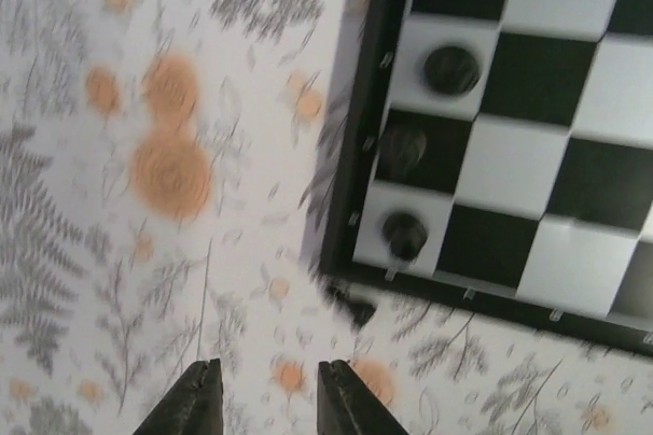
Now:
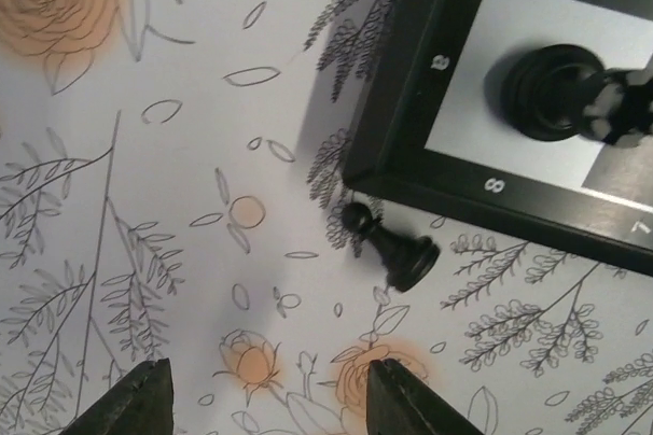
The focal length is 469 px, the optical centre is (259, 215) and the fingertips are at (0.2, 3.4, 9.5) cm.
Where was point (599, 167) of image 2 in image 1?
[439, 267]
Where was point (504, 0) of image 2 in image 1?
[378, 189]
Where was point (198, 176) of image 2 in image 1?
[252, 269]
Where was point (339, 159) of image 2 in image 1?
[320, 261]
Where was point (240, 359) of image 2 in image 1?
[282, 372]
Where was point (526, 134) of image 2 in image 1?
[395, 253]
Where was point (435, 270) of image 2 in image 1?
[381, 319]
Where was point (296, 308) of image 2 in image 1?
[310, 341]
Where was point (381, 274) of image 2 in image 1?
[351, 321]
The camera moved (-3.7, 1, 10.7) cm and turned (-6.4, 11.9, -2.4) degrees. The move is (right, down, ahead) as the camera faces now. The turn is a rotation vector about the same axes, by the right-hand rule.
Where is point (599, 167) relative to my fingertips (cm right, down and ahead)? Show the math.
Match in image 1: (439, 267)
Lens distortion: small
With the camera's turn undone = (439, 267) rotated by (6.4, -11.9, 2.4) degrees = (332, 218)
Parallax in x = 332 - 599 = -267 px
Pixels from centre = 332 - 259 = 73 px
Depth = (focal length · move right - pixels from centre · move ahead) / parallax = (469 · (-3.7) - 73 · 10.7) / (-267) = (-1735.3 - 781.1) / (-267) = -2516.4 / (-267) = 9.4 cm
Right of the camera = (x - centre x) · depth / focal length = (599 - 259) · 9.4 / 469 = 6.8 cm
Down from the camera = (y - centre y) · depth / focal length = (167 - 215) · 9.4 / 469 = -1.0 cm
Offset = (right, down, depth) - fingertips = (6.8, -1.0, 9.4) - (0.2, 3.4, 9.5) = (6.6, -4.4, -0.1) cm
Between the fingers? no
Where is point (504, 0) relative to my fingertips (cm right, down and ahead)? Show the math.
Match in image 1: (378, 189)
Lens distortion: small
With the camera's turn undone = (378, 189) rotated by (6.4, -11.9, 2.4) degrees = (281, 140)
Parallax in x = 281 - 504 = -223 px
Pixels from centre = 281 - 259 = 22 px
Depth = (focal length · move right - pixels from centre · move ahead) / parallax = (469 · (-3.7) - 22 · 10.7) / (-223) = (-1735.3 - 235.4) / (-223) = -1970.7 / (-223) = 8.8 cm
Right of the camera = (x - centre x) · depth / focal length = (504 - 259) · 8.8 / 469 = 4.6 cm
Down from the camera = (y - centre y) · depth / focal length = (0 - 215) · 8.8 / 469 = -4.0 cm
Offset = (right, down, depth) - fingertips = (4.6, -4.0, 8.8) - (0.2, 3.4, 9.5) = (4.4, -7.4, -0.7) cm
Between the fingers? no
